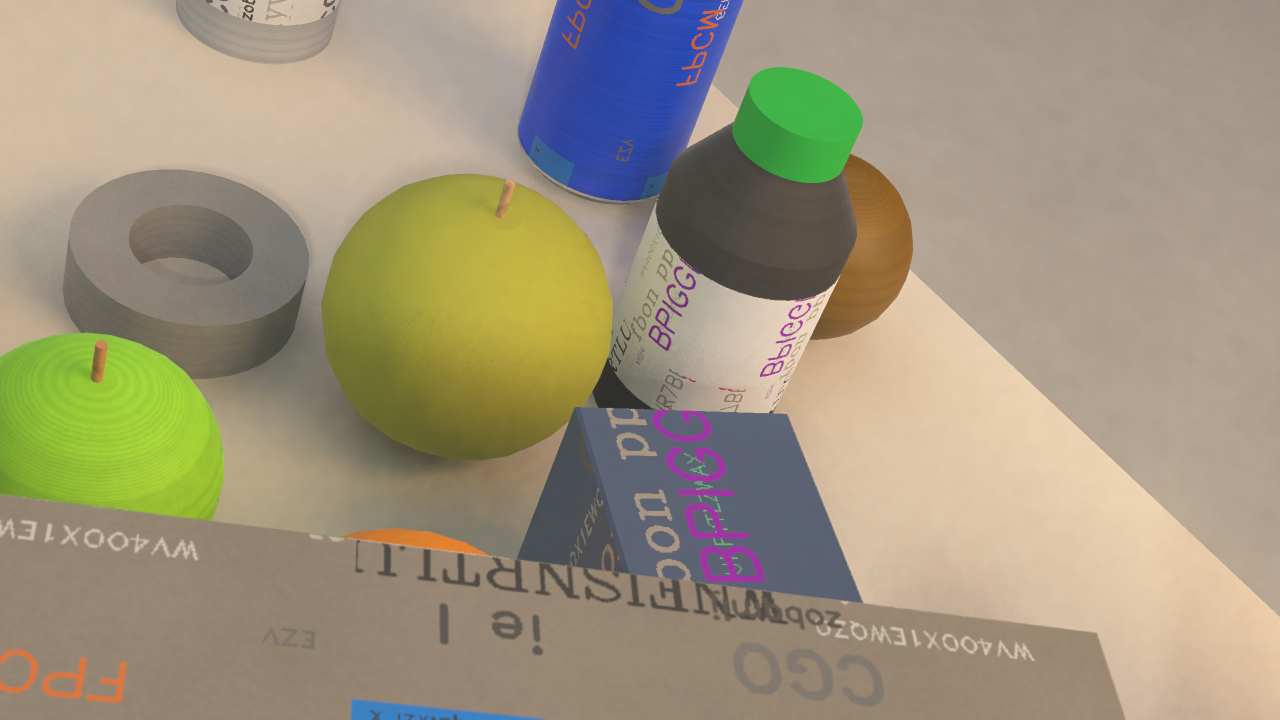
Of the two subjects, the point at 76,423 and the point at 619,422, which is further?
the point at 619,422

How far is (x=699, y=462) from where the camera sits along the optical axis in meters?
0.405

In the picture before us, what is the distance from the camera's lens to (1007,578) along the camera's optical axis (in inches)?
20.04

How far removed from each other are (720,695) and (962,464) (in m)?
0.344

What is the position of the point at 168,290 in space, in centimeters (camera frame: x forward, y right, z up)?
(46.6, -12.0, 1.8)

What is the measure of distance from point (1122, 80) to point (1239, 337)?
0.432m

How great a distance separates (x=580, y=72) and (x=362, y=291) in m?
0.136

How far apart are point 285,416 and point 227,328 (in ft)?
0.090

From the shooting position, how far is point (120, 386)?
0.389m

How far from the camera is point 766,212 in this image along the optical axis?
0.454 meters

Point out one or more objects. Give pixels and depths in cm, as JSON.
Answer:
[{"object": "bottle", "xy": [738, 255], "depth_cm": 45.6}]

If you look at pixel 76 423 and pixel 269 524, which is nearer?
pixel 76 423

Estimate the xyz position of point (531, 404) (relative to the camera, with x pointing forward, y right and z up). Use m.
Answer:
(0.446, -0.026, -0.011)

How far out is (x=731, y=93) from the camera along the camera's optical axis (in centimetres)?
183.2

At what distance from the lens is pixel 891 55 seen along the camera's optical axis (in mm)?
1982

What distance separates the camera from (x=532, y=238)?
0.446 metres

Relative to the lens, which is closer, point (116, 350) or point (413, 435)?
point (116, 350)

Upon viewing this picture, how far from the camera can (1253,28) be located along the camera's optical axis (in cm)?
229.8
